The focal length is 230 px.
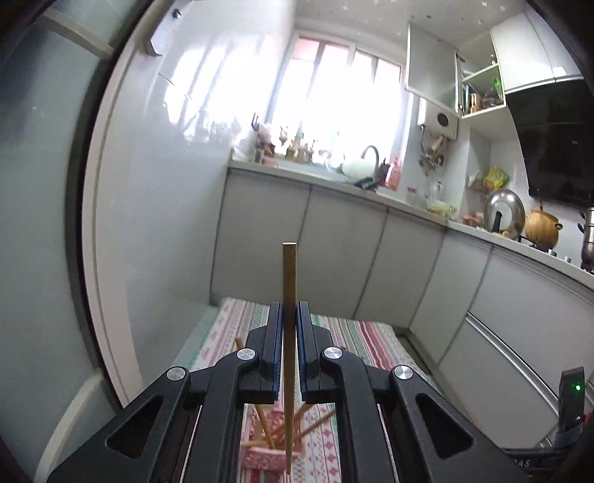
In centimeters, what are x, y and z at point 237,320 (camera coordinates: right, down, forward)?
(-15.3, 19.8, 62.3)

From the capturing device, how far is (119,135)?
0.167 metres

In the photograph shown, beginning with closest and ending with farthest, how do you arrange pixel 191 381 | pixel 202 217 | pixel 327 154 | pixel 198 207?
pixel 191 381
pixel 198 207
pixel 202 217
pixel 327 154

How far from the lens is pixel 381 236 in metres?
1.101

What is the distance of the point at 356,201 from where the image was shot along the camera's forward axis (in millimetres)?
1055

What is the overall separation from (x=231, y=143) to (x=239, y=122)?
0.124 m

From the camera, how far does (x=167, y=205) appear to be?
1.792 feet

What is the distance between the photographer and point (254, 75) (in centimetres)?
89.0

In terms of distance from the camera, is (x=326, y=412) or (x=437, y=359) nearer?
(x=326, y=412)

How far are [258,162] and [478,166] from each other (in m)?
1.638

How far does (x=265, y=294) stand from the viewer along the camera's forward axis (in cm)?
117.9

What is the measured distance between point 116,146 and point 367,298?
1.246m

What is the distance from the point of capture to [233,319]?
61.8 cm

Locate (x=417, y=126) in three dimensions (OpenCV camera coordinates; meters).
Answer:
(1.012, -0.989, 1.415)

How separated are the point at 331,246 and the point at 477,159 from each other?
1376mm

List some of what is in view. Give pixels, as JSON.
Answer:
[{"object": "pink basket", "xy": [273, 455]}]

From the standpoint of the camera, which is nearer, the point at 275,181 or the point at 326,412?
the point at 326,412

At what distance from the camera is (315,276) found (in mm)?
1153
